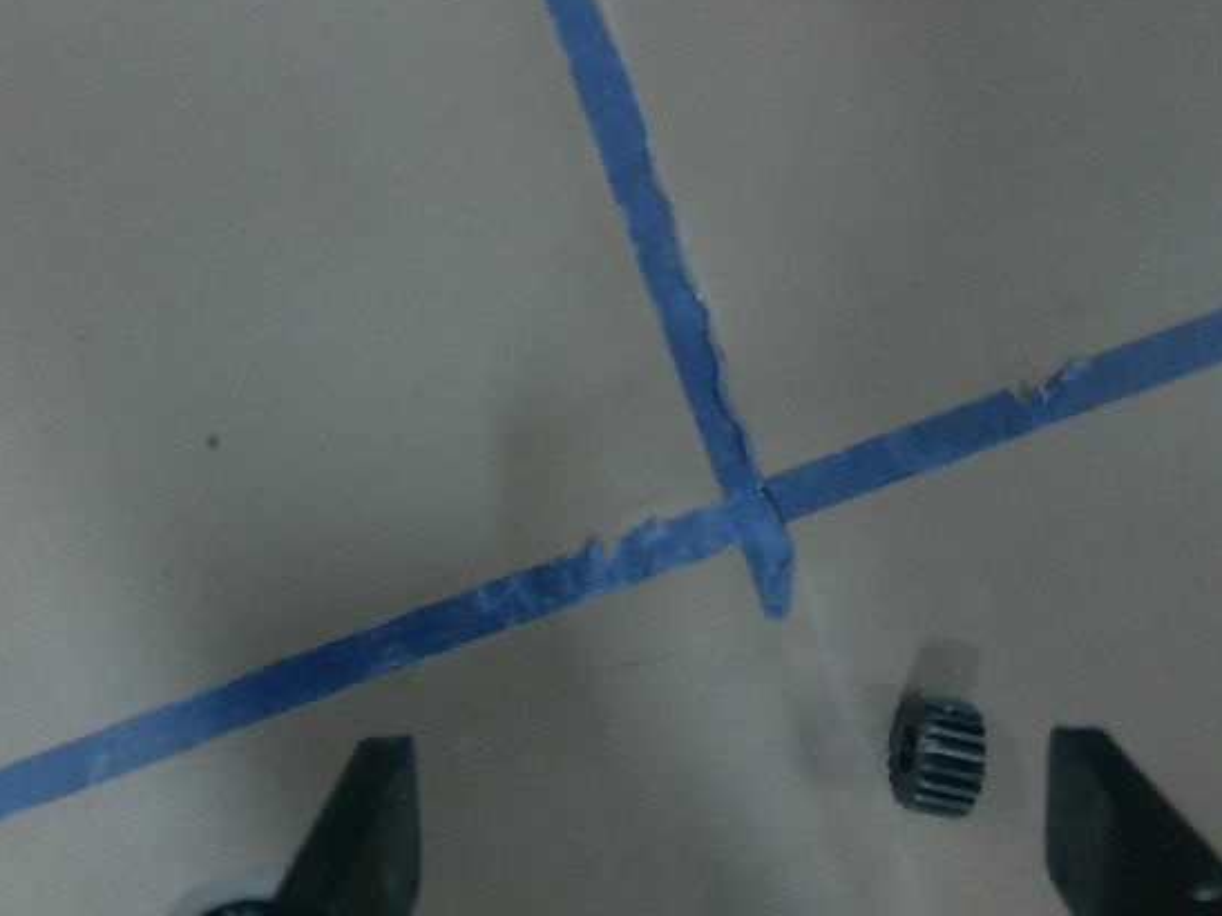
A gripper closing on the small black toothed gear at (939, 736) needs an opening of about 0.02 meters.
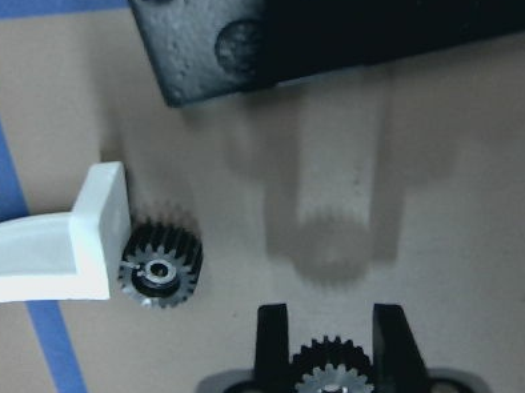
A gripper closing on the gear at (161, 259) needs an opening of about 0.02 meters.
